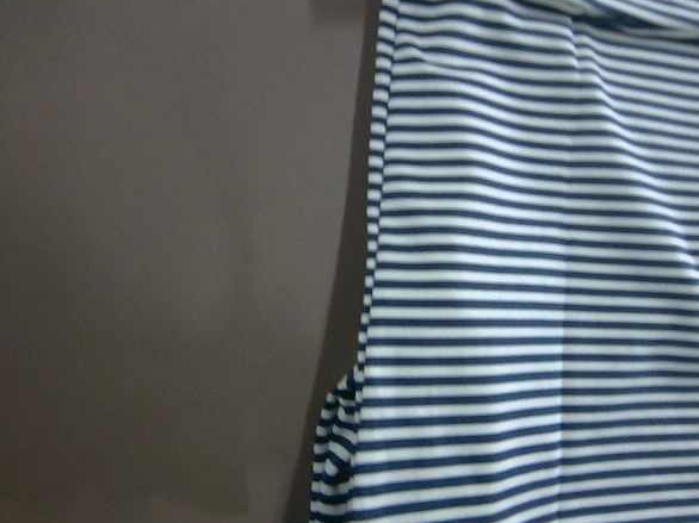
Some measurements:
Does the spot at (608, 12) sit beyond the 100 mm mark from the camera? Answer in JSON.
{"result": true}
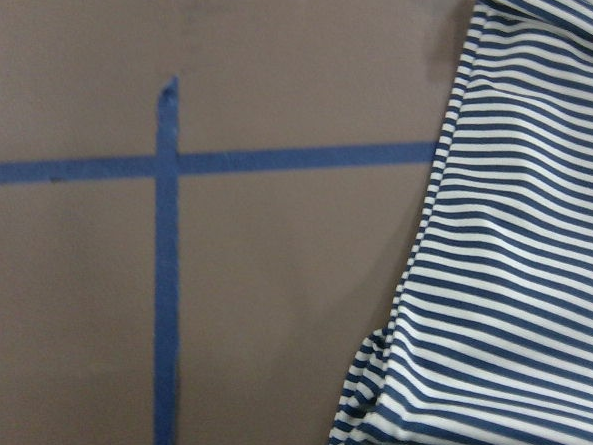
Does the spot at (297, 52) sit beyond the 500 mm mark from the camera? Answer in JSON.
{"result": false}
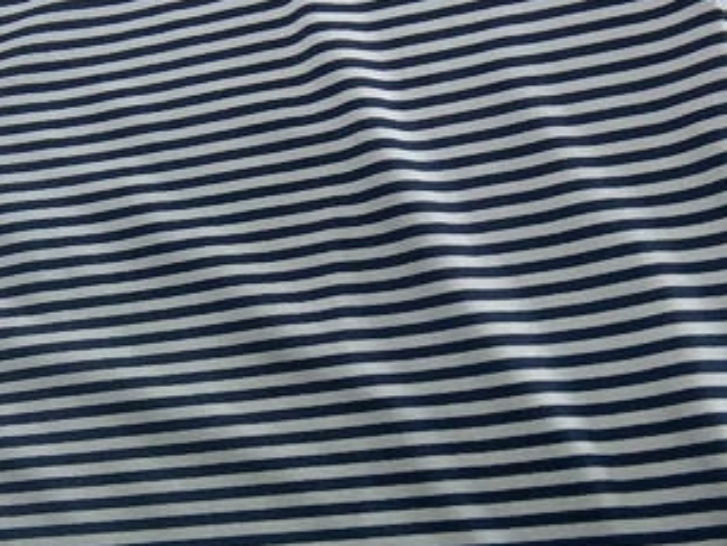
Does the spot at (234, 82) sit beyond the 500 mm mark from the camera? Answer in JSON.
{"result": false}
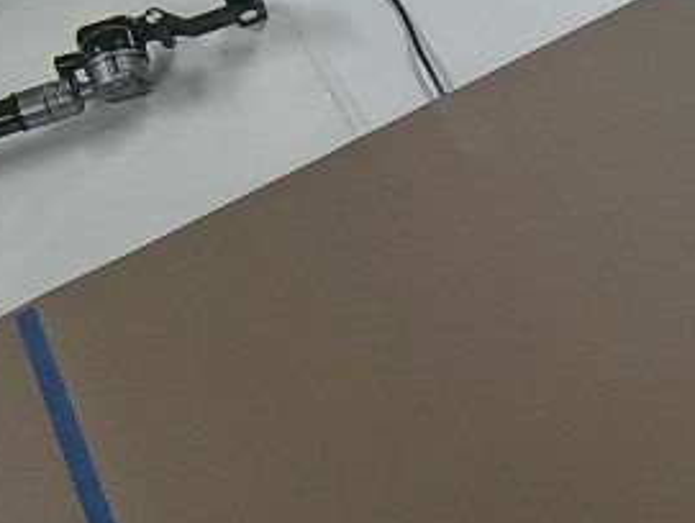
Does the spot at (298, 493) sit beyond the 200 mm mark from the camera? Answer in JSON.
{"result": true}
